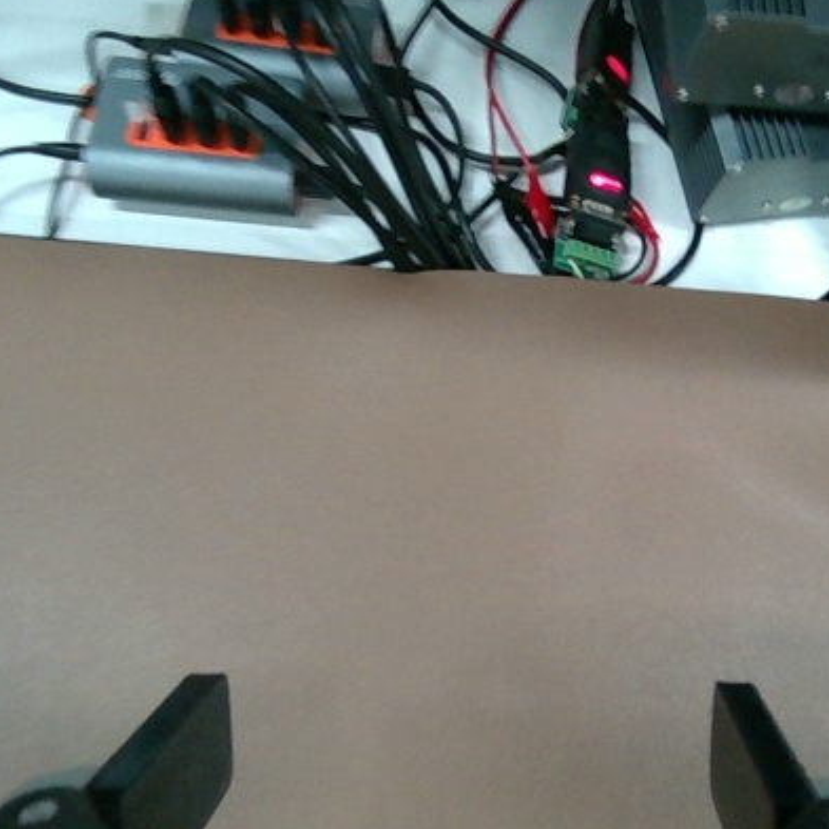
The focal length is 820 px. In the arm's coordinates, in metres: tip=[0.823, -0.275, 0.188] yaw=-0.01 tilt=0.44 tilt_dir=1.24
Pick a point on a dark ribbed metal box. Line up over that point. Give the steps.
Dark ribbed metal box: at (800, 53)
Spot straight below the gripper: (438, 710)
Gap right in the image ≈ 0.154 m
Gap up in the image ≈ 0.278 m
Image right, in the arm's axes = (cos(yaw), sin(yaw)) = (cos(-0.01), sin(-0.01)) = (1.000, -0.010)
Image up, in the arm's axes = (-sin(yaw), cos(yaw)) = (0.010, 1.000)
Move = gap right × image right + gap up × image up = 0.154 × (1.000, -0.010) + 0.278 × (0.010, 1.000) = (0.157, 0.276) m
New position = tip + move = (0.823, -0.275) + (0.157, 0.276) = (0.980, 0.001) m
Length of the move = √(0.157² + 0.276²) = 0.318 m
Lined up before moving (within 0.02 m)? 0.318 ≥ 0.02, so no
